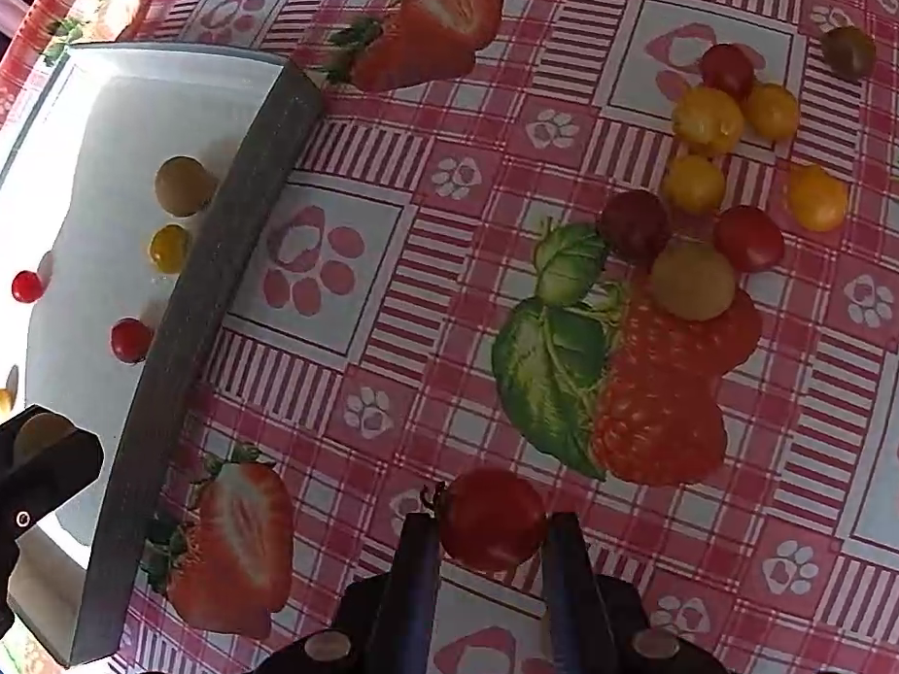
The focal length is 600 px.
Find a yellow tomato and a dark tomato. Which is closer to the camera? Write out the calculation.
Yellow tomato: at (708, 120), depth: about 17.7 cm
Dark tomato: at (493, 515), depth: about 11.9 cm
Compare the depths: 11.9 < 17.7
Closer: dark tomato
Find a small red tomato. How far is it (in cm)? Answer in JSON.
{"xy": [746, 238], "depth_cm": 17.3}
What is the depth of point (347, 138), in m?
0.232
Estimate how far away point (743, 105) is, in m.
0.183
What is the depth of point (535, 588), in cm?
19.3
